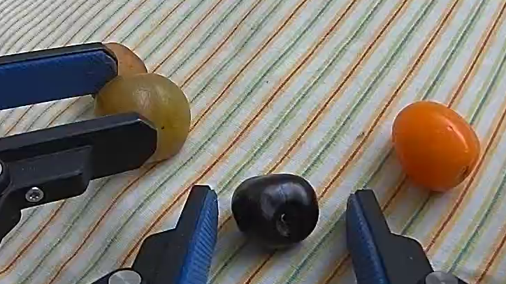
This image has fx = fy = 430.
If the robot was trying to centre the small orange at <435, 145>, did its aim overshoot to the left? yes
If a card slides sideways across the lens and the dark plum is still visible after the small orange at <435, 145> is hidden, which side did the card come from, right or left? right
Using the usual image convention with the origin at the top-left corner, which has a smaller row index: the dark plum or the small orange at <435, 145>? the small orange
